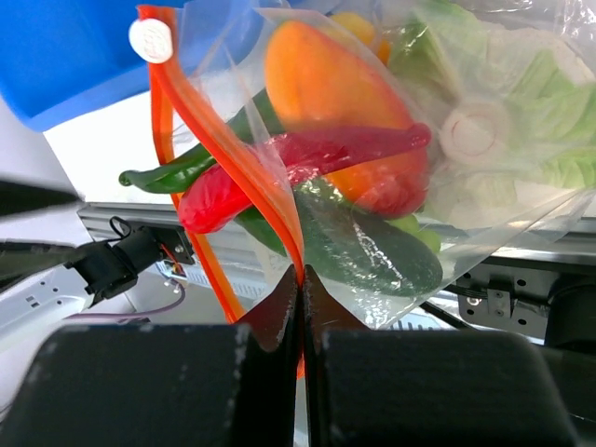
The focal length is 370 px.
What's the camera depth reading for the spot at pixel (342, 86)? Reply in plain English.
From the lens, the spot at pixel (342, 86) is about 18.1 centimetres away.
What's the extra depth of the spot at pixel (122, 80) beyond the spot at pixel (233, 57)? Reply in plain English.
The front-to-back separation from the spot at pixel (233, 57) back to the spot at pixel (122, 80) is 7.4 centimetres.
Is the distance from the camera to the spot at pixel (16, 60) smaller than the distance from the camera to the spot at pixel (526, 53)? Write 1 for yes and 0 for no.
0
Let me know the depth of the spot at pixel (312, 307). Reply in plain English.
Seen from the camera, the spot at pixel (312, 307) lies at a depth of 9.0 centimetres.
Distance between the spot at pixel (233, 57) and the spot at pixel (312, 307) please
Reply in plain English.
The spot at pixel (312, 307) lies at a distance from the spot at pixel (233, 57) of about 14.9 centimetres.
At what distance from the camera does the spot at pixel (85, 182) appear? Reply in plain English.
The spot at pixel (85, 182) lies at roughly 73.7 centimetres from the camera.
